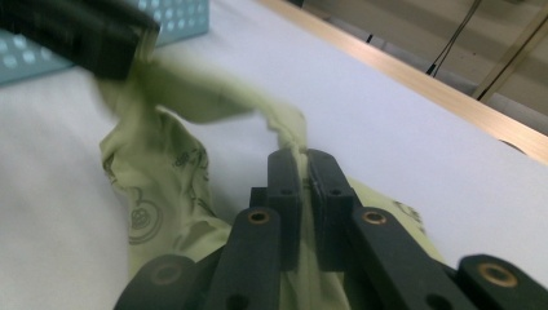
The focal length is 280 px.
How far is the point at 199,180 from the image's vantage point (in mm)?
189

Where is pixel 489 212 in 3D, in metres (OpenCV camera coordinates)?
(0.187, 0.051, 0.241)

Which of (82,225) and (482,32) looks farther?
(482,32)

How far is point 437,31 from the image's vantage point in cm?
121.1

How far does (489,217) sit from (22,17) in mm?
327

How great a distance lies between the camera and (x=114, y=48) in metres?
0.094

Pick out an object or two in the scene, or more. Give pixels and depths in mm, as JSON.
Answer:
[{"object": "garment", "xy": [168, 187], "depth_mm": 189}]

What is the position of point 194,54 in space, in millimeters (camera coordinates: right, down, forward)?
(-99, -125, 353)

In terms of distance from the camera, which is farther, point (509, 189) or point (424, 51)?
point (424, 51)

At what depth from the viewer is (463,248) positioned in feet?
0.707

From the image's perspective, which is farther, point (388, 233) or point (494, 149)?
point (494, 149)

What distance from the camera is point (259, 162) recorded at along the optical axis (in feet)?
0.819

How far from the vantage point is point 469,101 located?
1.301ft

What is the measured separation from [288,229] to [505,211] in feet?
0.853

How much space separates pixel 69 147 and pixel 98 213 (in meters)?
0.077

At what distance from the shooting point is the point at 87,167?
0.739 ft

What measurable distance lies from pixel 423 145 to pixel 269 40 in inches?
9.77

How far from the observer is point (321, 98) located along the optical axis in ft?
1.057
